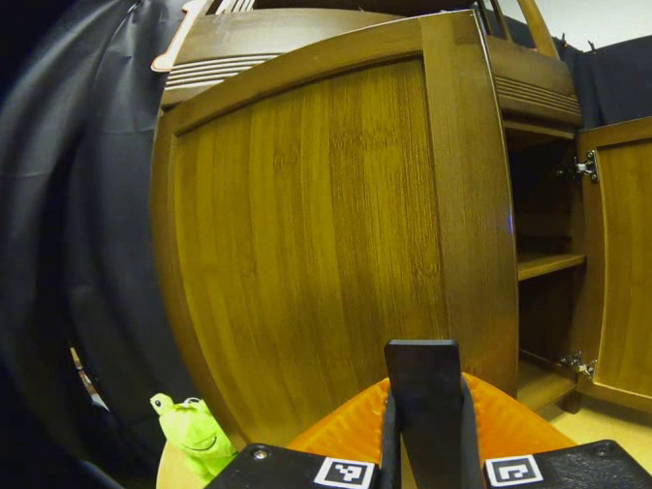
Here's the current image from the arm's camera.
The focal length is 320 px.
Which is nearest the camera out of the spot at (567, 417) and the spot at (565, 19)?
The spot at (567, 417) is in front.
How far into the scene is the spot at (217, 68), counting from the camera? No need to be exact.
It's about 0.25 meters away.
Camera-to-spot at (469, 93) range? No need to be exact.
It's about 0.14 meters away.
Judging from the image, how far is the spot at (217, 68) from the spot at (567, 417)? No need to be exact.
Around 0.82 meters.
